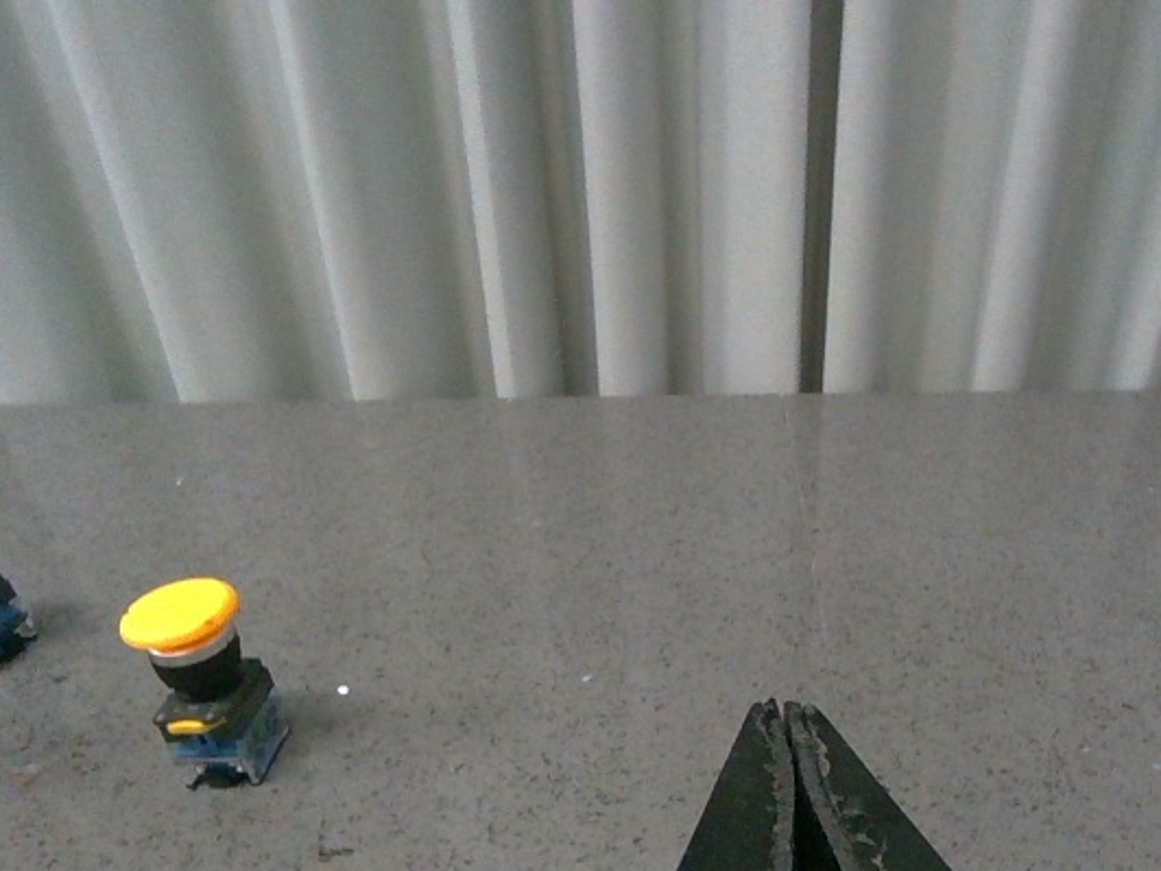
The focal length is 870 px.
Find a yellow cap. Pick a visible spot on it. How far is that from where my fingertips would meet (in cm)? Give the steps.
Where the fingertips would meet: pixel (750, 729), depth: about 10.0 cm
Yellow cap: pixel (180, 616), depth: about 30.9 cm
Forward = object depth - fingertip depth = 30.9 - 10.0 = 20.9 cm
Right of the fingertips: about -18.8 cm
Down from the fingertips: about 0.7 cm
Straight-line distance = sqrt(forward^2 + right^2 + down^2) = sqrt(20.9^2 + (-18.8)^2 + 0.7^2) = 28.1 cm
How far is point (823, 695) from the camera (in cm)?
37.9
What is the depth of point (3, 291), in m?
0.657
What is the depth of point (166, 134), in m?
0.608
